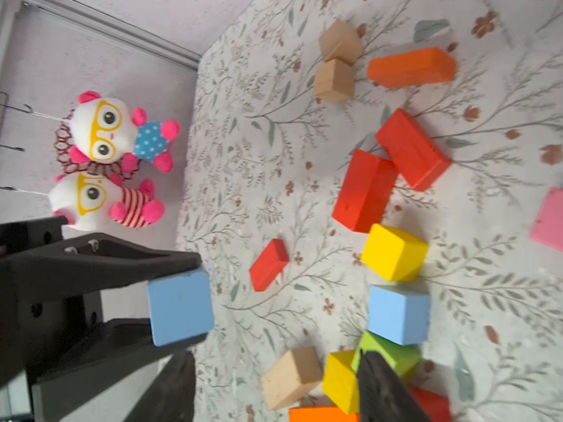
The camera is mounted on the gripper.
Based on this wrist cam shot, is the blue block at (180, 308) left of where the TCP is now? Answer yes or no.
Yes
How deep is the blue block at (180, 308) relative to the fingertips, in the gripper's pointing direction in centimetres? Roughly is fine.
5 centimeters
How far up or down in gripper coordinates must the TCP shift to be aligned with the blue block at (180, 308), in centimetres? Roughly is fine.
Down by 3 centimeters
